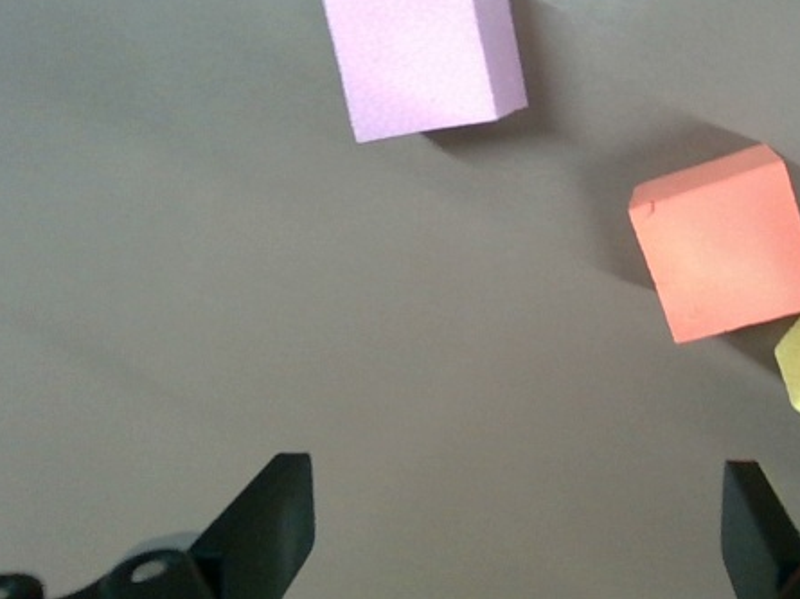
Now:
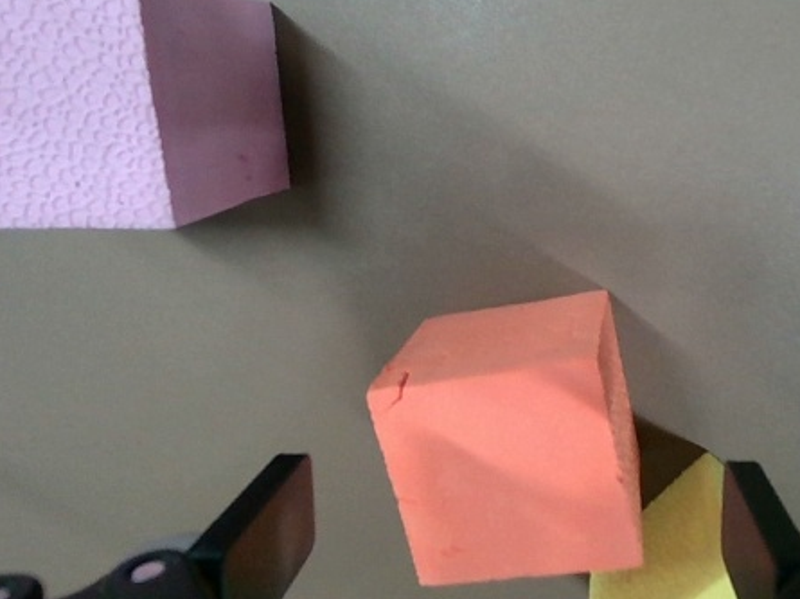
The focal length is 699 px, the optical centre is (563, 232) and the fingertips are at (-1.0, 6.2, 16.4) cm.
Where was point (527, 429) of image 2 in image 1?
[740, 219]
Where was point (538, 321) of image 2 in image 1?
[725, 164]
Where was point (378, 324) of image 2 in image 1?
[599, 196]
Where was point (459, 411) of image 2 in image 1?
[692, 215]
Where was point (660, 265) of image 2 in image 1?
out of view
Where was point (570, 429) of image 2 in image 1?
[769, 214]
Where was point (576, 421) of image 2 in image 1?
[772, 209]
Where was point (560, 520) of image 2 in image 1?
[768, 280]
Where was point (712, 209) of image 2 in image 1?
out of view
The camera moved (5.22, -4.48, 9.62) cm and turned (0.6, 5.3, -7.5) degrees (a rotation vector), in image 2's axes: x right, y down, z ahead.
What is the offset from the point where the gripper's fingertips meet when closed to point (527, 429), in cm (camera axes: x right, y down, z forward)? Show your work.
In image 1: (740, 219)
Lens distortion: small
Without the rotation = (740, 219) rotated by (-0.6, -5.3, 7.5) degrees = (672, 245)
Disparity in y = 245 - 429 = -184 px
Pixels from centre = 245 - 232 = 13 px
Depth = (focal length * move down - pixels from centre * move ahead) / disparity = (699 * (-4.48) - 13 * 9.62) / (-184) = (-3131.52 - 125.06) / (-184) = -3256.58 / (-184) = 17.7 cm
Right of the camera = (x - centre x) * depth / focal length = (527 - 563) * 17.7 / 699 = -0.9 cm
Down from the camera = (y - centre y) * depth / focal length = (429 - 232) * 17.7 / 699 = 5.0 cm
From the fingertips = (right, down, depth) - fingertips = (-0.9, 5.0, 17.7) - (-1.0, 6.2, 16.4) = (0.1, -1.2, 1.3) cm
Between the fingers? maybe
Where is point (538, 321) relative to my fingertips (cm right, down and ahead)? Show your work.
In image 1: (725, 164)
Lens distortion: small
Without the rotation = (725, 164) rotated by (-0.6, -5.3, 7.5) degrees = (665, 190)
Disparity in y = 190 - 321 = -131 px
Pixels from centre = 190 - 232 = -42 px
Depth = (focal length * move down - pixels from centre * move ahead) / disparity = (699 * (-4.48) - (-42) * 9.62) / (-131) = (-3131.52 - (-404.04)) / (-131) = -2727.48 / (-131) = 20.8 cm
Right of the camera = (x - centre x) * depth / focal length = (538 - 563) * 20.8 / 699 = -0.7 cm
Down from the camera = (y - centre y) * depth / focal length = (321 - 232) * 20.8 / 699 = 2.6 cm
From the fingertips = (right, down, depth) - fingertips = (-0.7, 2.6, 20.8) - (-1.0, 6.2, 16.4) = (0.3, -3.6, 4.4) cm
Between the fingers? no
